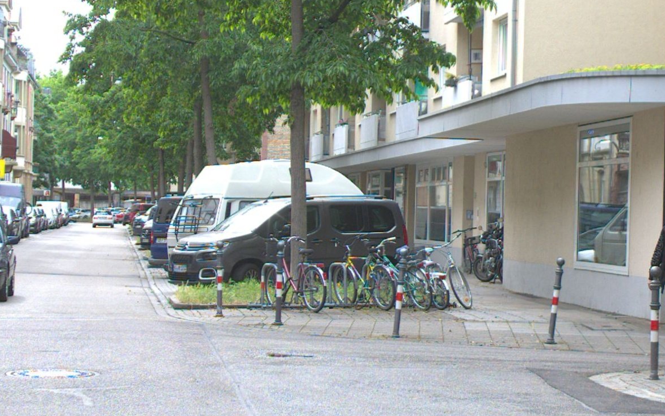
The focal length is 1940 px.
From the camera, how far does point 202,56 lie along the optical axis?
179 feet

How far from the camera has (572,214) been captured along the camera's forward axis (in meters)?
33.2

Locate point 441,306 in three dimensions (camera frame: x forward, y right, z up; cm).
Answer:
(2886, 162, -145)

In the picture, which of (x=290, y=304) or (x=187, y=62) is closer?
(x=290, y=304)

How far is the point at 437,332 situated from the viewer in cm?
2458

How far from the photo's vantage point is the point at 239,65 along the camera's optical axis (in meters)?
53.5

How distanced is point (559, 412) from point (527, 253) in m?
22.6

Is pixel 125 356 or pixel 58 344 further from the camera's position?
pixel 58 344

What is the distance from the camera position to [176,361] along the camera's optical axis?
17582 mm

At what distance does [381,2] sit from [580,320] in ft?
23.5

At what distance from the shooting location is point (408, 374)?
677 inches

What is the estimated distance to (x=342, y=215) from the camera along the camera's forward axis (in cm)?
3453

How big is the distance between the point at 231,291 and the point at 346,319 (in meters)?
3.82

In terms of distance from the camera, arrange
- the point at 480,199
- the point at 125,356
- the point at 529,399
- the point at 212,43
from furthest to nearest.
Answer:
1. the point at 212,43
2. the point at 480,199
3. the point at 125,356
4. the point at 529,399

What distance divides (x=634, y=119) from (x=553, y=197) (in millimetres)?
5617

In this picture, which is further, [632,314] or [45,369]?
[632,314]

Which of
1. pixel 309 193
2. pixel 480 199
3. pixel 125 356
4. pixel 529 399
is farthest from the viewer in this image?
pixel 480 199

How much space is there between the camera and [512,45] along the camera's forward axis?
151ft

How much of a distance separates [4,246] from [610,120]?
9.78 meters

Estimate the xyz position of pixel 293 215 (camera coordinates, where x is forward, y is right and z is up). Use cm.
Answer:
(3416, -69, -14)

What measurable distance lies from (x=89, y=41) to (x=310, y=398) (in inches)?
1513

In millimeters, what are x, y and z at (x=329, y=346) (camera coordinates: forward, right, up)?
(20601, -30, -1461)

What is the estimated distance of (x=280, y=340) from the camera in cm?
2172
